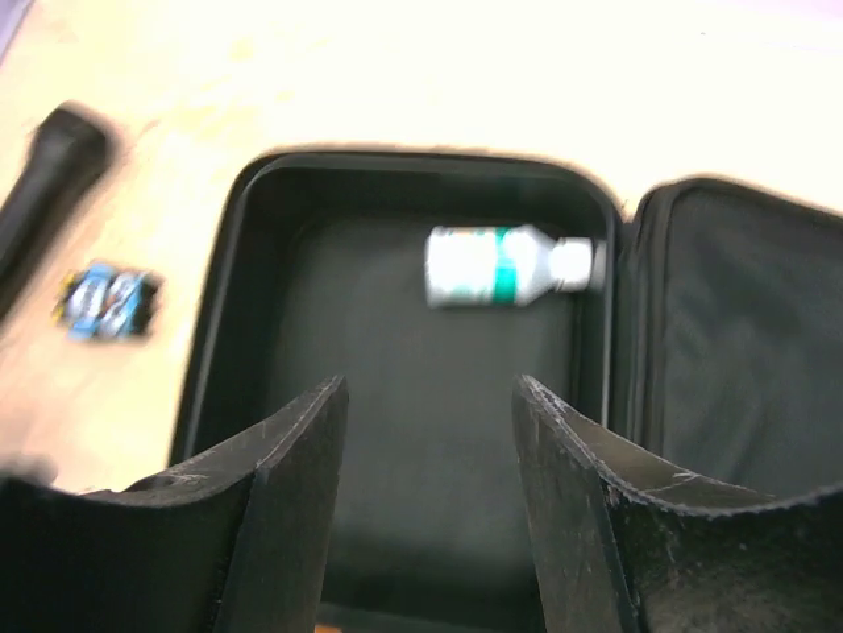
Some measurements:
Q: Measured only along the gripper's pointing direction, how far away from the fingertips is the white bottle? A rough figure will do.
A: about 15 centimeters
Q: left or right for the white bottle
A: right
